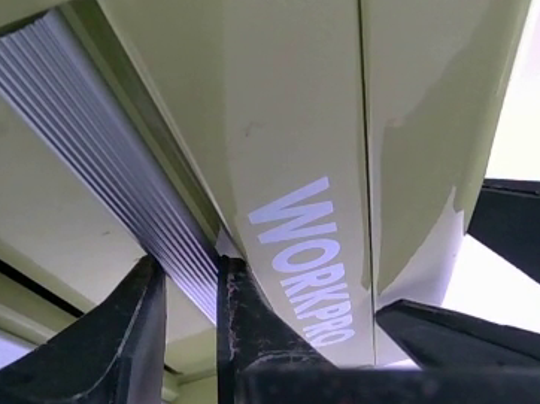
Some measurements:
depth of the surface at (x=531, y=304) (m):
0.624
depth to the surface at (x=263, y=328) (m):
0.095
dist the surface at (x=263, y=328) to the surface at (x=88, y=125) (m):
0.042
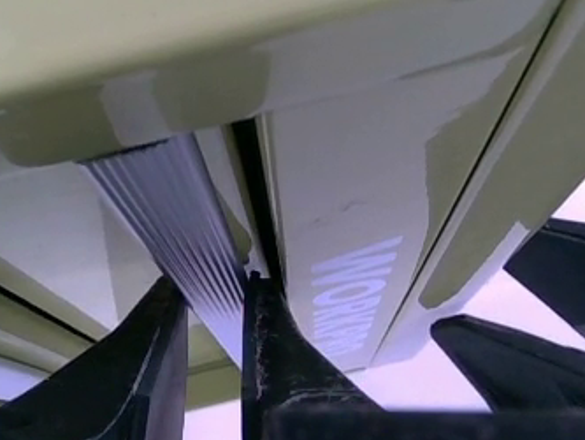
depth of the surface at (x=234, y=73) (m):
0.063
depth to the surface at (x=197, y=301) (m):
0.136
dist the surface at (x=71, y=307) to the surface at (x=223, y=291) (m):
0.060
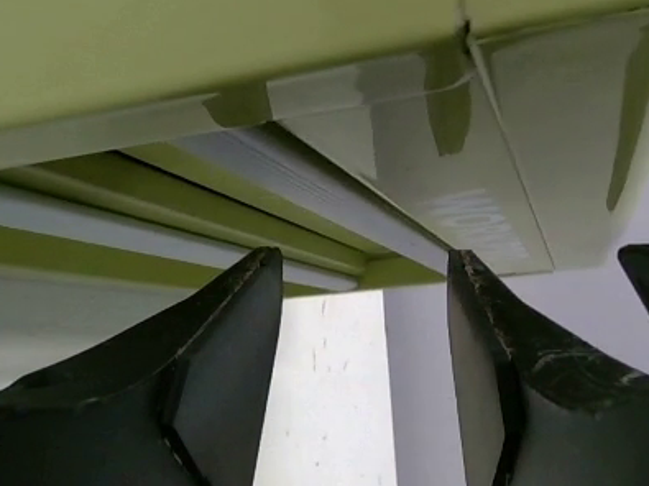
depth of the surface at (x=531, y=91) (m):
0.082
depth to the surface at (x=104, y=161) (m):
0.154
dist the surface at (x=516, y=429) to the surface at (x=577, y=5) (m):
0.046
